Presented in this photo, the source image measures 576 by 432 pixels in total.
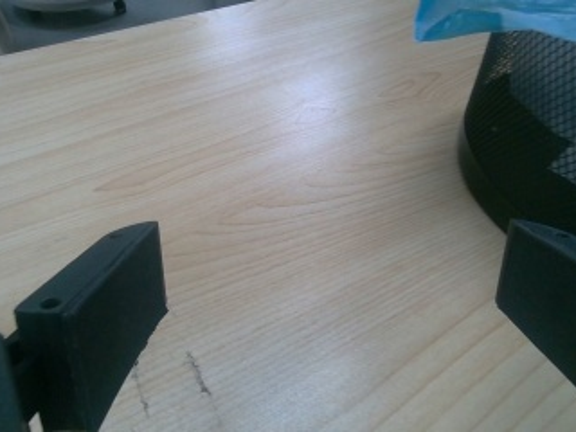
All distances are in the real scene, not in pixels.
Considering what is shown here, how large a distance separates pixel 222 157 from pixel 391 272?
11.7cm

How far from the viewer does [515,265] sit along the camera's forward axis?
0.301ft

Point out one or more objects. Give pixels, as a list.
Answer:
- black mesh bin (573, 153)

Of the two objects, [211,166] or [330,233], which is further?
[211,166]

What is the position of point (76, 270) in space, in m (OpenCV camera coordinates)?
(-0.041, 0.011, 0.075)

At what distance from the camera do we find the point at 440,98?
277mm

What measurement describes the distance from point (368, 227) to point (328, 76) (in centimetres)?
14.4

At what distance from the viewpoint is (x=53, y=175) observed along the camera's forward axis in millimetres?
218

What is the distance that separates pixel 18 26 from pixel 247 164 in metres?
1.88

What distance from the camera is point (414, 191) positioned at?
0.713 feet

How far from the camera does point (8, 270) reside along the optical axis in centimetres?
17.9

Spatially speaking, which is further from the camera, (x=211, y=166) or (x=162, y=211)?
(x=211, y=166)

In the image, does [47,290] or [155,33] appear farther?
[155,33]

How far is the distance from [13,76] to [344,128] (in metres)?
0.24

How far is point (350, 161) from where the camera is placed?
0.762ft

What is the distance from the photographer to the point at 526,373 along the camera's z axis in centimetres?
15.5

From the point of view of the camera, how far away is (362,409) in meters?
0.14

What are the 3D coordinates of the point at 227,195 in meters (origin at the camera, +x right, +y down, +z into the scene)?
(-0.033, -0.011, 0.212)
